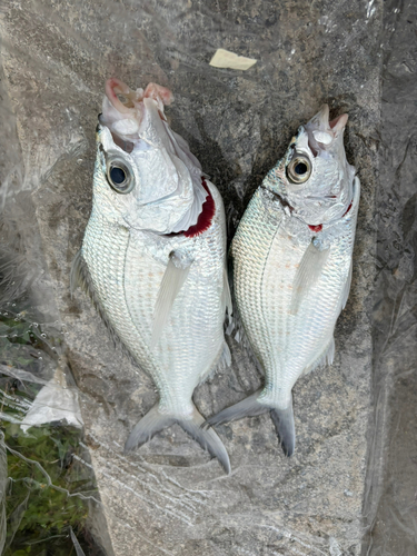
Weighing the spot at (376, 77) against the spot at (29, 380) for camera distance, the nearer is the spot at (376, 77).
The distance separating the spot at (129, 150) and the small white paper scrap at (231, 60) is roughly 8 centimeters.
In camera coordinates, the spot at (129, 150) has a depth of 22 centimeters.
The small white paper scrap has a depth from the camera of 25 centimeters.
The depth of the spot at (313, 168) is 22 centimeters.
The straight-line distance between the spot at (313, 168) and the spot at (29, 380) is 24 centimeters.
